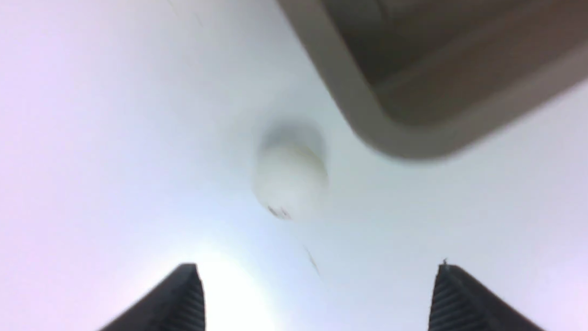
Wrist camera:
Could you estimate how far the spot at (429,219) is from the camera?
11.3 in.
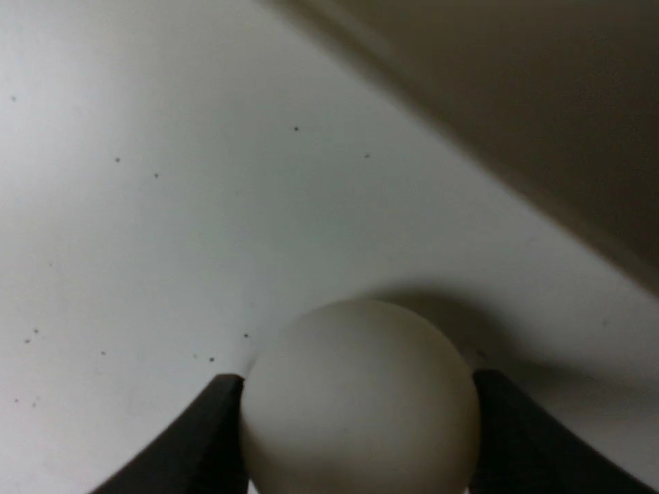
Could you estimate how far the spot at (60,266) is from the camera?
4.7 in.
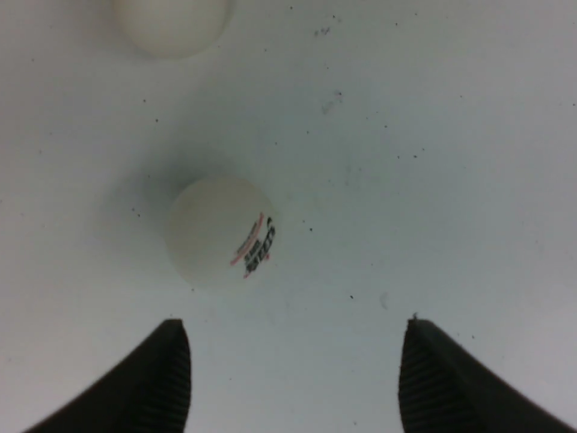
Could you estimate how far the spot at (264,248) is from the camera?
8.2 in.
